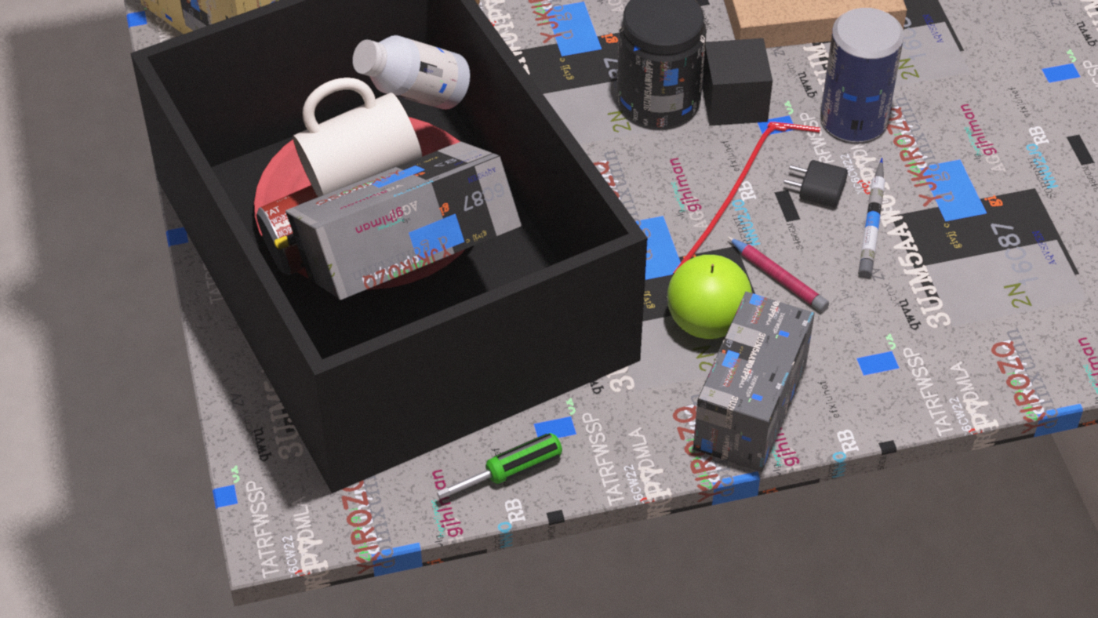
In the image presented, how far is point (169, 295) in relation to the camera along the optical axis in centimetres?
292.8

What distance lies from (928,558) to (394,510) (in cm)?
106.7

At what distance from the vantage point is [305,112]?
1.847 meters

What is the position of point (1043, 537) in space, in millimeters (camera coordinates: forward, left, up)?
(2692, -621, -287)

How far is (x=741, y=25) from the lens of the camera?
211.4 cm

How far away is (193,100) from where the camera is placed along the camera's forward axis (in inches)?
77.27

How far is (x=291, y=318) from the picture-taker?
5.630ft

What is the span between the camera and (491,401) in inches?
72.10

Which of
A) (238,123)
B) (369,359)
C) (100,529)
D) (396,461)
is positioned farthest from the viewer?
(100,529)

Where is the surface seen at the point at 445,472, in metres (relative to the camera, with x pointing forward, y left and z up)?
(1.829, 0.088, -0.140)

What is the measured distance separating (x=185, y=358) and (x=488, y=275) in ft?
3.299

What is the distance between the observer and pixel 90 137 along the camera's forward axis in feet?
10.194

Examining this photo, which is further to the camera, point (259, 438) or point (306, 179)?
point (306, 179)

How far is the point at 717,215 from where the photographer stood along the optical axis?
200.0 cm

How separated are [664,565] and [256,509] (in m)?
0.957

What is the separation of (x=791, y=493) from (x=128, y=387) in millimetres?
882

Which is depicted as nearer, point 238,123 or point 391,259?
point 391,259
